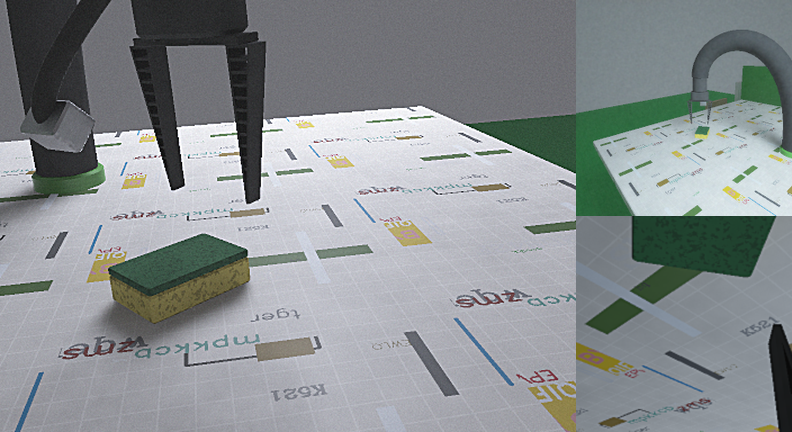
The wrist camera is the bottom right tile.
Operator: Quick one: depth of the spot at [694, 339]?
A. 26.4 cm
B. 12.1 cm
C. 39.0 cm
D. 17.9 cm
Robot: A
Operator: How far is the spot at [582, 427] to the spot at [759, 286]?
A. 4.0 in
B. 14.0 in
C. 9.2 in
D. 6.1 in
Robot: B
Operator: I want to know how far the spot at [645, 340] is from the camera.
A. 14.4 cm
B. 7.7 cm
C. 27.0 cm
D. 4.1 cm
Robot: C
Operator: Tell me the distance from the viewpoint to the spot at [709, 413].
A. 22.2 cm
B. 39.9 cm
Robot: B
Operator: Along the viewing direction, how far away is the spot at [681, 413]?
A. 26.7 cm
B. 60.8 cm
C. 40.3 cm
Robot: C
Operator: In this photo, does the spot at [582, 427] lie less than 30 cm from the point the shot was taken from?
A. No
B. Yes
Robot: A
